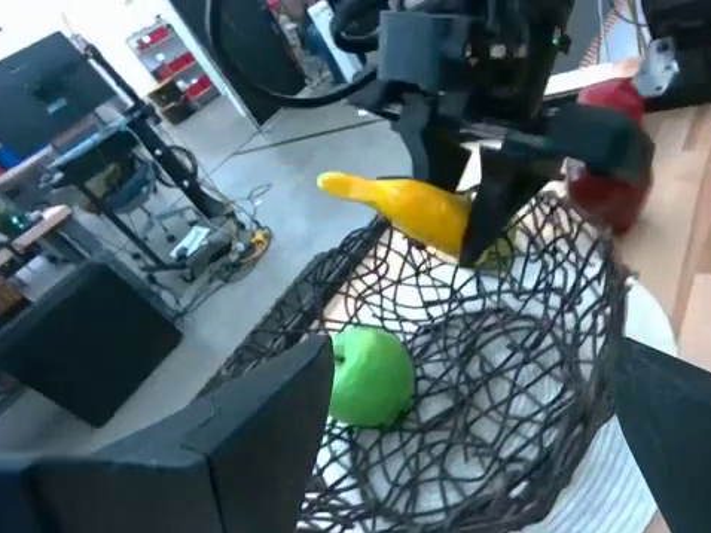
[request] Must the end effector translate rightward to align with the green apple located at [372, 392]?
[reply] No
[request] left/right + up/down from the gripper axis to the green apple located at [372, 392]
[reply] The gripper should go 5.4 cm to the left and 15.7 cm down.
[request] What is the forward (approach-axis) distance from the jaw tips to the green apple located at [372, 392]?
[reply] Something like 21.9 cm.
